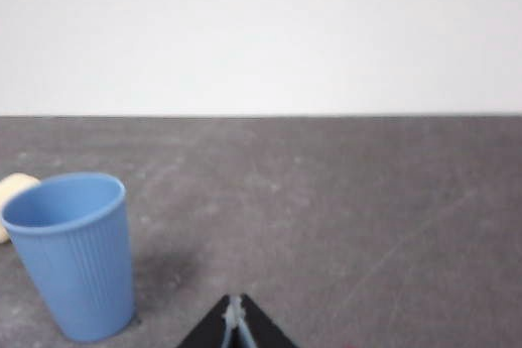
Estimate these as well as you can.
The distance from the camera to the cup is 26.3 centimetres.
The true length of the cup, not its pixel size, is 11.9 centimetres.
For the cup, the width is 6.5 centimetres.
